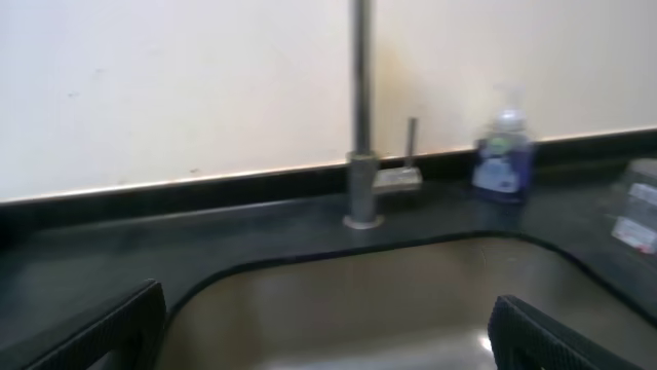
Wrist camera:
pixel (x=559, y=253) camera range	372 mm
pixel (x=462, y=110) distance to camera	581 mm
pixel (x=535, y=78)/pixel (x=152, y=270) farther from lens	Pixel (x=535, y=78)
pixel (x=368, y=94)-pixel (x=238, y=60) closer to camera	Pixel (x=368, y=94)
